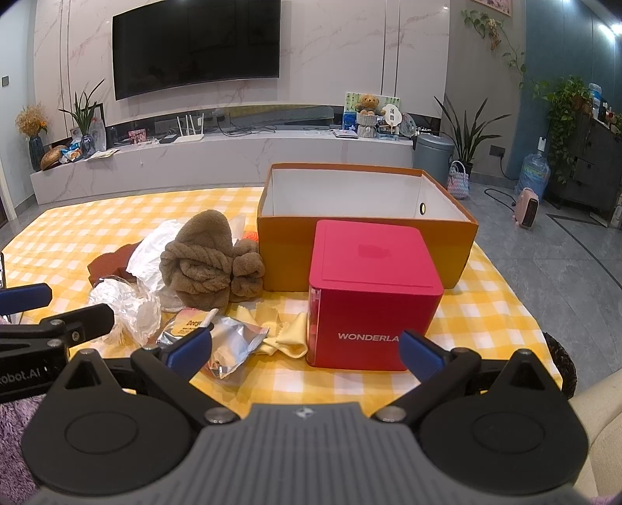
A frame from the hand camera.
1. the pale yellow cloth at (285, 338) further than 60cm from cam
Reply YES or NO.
NO
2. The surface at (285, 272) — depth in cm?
Its depth is about 37cm.
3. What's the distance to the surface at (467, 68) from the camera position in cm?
It's roughly 150cm from the lens.
